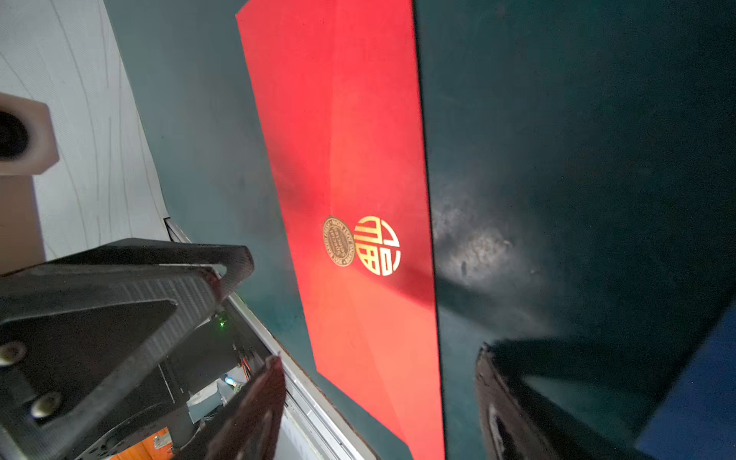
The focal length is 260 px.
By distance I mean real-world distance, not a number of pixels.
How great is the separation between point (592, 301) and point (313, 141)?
4.59 inches

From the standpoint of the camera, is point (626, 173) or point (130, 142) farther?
point (130, 142)

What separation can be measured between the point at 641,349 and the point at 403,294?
7.2 centimetres

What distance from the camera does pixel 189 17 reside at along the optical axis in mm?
178

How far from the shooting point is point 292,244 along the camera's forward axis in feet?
0.549

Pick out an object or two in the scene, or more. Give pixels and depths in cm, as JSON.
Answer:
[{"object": "gold emblem", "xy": [377, 245], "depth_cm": 11.4}]

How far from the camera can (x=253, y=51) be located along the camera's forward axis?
0.446ft

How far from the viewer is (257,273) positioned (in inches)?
8.96

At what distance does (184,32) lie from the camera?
191 millimetres

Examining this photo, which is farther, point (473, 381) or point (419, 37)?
point (473, 381)

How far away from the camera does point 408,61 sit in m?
0.081

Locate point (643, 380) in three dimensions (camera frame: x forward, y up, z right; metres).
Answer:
(0.064, -0.036, 0.066)

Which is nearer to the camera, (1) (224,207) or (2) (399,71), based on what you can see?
(2) (399,71)

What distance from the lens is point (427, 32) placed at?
7.5 centimetres

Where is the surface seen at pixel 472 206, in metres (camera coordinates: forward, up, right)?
(0.081, 0.006, 0.030)

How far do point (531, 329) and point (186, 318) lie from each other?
4.98 inches

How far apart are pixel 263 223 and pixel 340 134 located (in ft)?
0.365

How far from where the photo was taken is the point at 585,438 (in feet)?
0.253
